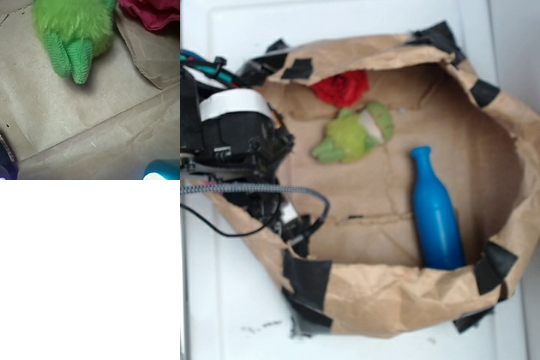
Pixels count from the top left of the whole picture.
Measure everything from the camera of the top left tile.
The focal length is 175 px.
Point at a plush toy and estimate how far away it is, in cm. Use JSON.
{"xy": [71, 27], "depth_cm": 8.4}
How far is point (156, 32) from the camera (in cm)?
10.3
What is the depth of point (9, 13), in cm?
11.2
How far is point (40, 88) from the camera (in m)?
0.108
